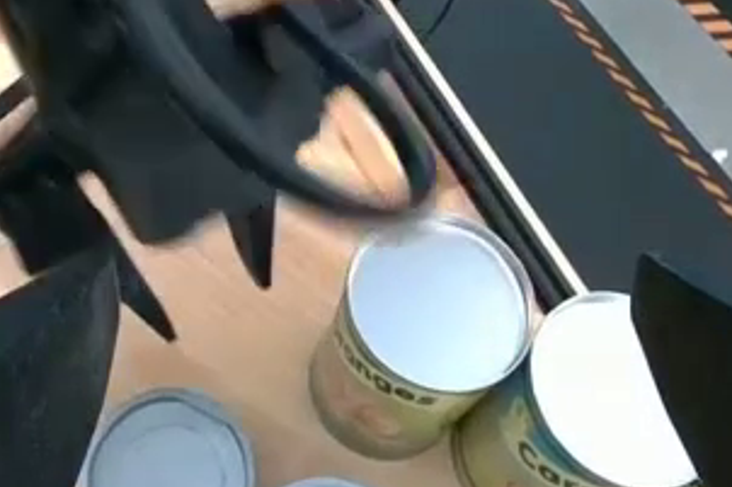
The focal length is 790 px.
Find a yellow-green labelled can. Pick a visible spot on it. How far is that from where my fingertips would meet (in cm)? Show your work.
Where the fingertips would meet: pixel (390, 278), depth ≈ 10.9 cm
Yellow-green labelled can: pixel (425, 342), depth ≈ 26.8 cm
Ahead = object depth - fingertip depth = 26.8 - 10.9 = 15.9 cm
Right of the fingertips ≈ 2.8 cm
Down from the fingertips ≈ 4.9 cm
Distance = sqrt(ahead^2 + right^2 + down^2) = sqrt(15.9^2 + 2.8^2 + 4.9^2) = 16.9 cm
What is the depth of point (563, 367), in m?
0.269
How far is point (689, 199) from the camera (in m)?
1.681
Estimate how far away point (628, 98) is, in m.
1.821
